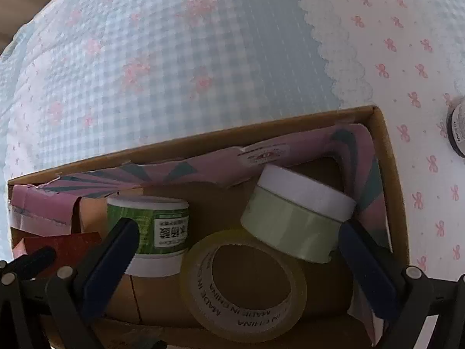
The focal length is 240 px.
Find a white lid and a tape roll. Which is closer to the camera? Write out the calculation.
White lid: at (286, 184), depth ≈ 12.3 cm
Tape roll: at (231, 322), depth ≈ 14.8 cm
Compare the depths: 12.3 < 14.8
Answer: white lid
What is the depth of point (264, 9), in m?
0.212
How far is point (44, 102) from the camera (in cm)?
28.0
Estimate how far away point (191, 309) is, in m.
0.147
